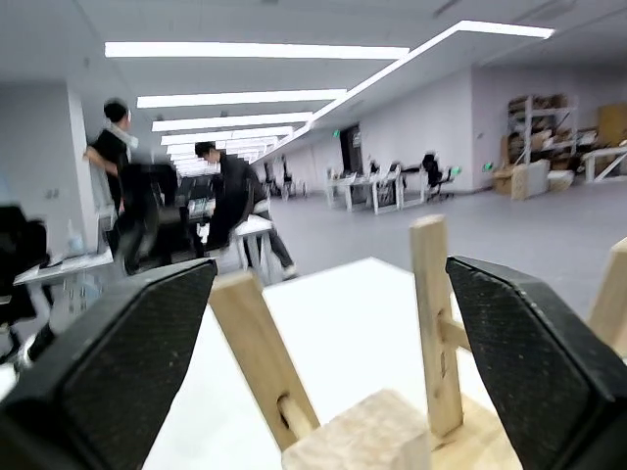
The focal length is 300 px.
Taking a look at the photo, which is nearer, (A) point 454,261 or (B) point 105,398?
(B) point 105,398

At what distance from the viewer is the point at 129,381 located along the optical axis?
0.06 m

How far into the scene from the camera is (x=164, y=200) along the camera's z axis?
22.7cm

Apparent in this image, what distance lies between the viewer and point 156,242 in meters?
0.22

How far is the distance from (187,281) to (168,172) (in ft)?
0.61

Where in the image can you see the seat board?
(387,432)

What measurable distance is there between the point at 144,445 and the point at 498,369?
84mm

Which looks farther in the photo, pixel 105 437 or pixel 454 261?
pixel 454 261

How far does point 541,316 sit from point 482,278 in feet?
0.07

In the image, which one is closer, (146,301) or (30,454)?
(30,454)

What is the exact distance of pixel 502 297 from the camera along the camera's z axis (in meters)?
0.07

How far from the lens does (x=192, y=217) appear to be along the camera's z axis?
22.7 cm

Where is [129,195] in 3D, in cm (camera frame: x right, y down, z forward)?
(-14.5, -4.0, 22.1)

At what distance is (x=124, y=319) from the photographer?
0.06 meters

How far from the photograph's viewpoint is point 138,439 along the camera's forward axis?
6.4 cm

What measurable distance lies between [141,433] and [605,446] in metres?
0.09

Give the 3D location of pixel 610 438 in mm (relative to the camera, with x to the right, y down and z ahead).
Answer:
(47, 31, 47)

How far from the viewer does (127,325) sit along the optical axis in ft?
0.20
